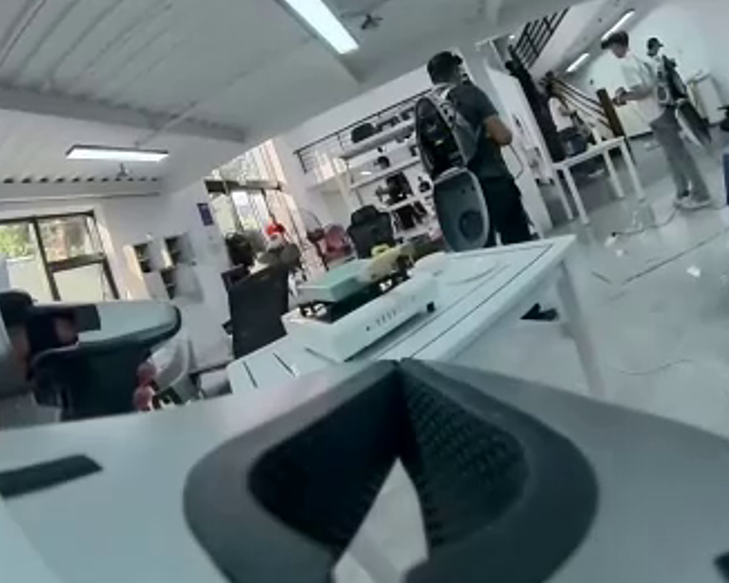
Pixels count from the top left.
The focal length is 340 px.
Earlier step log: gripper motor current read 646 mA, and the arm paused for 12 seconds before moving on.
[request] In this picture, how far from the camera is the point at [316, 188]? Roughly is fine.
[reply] 15 ft.
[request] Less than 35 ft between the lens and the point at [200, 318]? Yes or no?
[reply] Yes.
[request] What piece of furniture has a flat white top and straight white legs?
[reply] Table
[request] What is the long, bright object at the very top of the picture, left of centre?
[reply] A ceiling light
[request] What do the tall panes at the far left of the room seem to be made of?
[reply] They seem to be made of glass.
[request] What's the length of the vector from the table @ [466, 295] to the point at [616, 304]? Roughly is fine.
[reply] 5 ft.
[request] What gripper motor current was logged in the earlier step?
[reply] 646 mA
